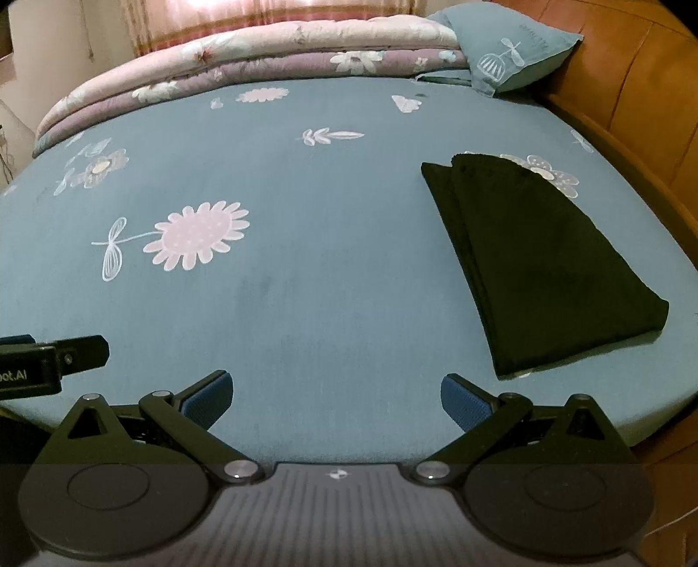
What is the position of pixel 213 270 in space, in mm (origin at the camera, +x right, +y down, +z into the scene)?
(-144, -33, 343)

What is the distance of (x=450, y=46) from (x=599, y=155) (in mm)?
608

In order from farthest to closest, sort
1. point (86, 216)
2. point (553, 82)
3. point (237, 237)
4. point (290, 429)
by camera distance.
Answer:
point (553, 82) → point (86, 216) → point (237, 237) → point (290, 429)

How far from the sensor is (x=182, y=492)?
0.047 m

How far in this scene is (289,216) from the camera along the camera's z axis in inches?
15.68

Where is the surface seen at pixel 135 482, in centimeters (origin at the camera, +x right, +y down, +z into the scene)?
(-4.0, 3.5, 4.6)

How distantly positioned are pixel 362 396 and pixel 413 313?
0.096 m

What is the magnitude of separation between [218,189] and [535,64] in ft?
3.104

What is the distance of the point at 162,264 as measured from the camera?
35.2 cm

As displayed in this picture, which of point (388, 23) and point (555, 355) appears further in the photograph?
point (388, 23)

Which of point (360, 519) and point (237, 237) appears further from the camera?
point (237, 237)

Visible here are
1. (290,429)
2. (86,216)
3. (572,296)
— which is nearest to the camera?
(290,429)

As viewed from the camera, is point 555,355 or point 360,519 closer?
point 360,519

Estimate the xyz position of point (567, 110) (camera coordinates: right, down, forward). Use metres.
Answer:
(0.673, -0.565, 0.659)

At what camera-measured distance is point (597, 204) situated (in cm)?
43.1

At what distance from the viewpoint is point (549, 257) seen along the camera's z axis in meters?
0.303

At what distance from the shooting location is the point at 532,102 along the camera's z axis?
774mm

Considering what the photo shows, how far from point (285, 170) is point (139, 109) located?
2.956 ft

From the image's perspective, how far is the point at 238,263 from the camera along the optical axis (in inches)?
13.72

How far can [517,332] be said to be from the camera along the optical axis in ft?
0.857

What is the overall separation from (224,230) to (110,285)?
16.8 cm

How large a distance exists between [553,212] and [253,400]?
1.345ft

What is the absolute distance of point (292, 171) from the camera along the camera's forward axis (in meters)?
0.470
